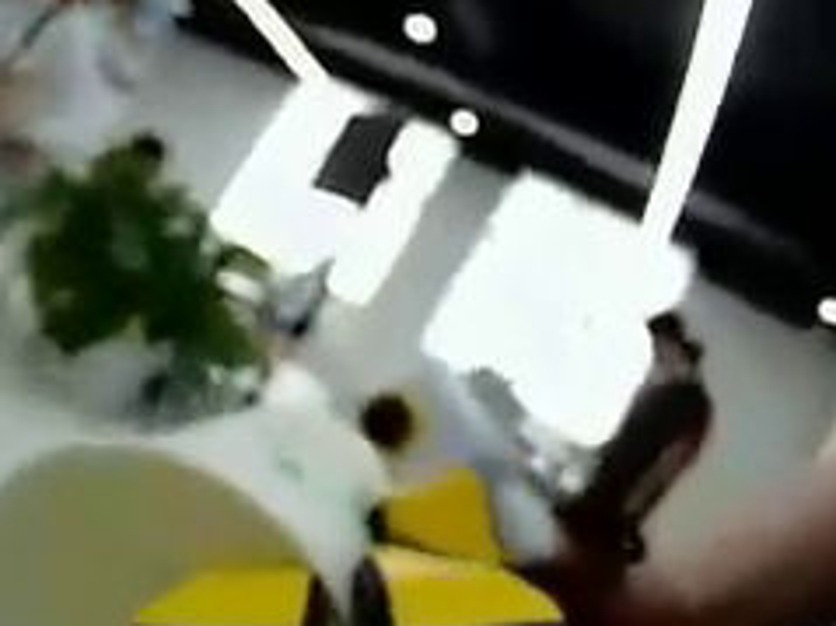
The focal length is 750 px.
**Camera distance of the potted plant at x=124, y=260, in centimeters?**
about 80.1 cm

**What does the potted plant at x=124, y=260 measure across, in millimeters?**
about 343 mm

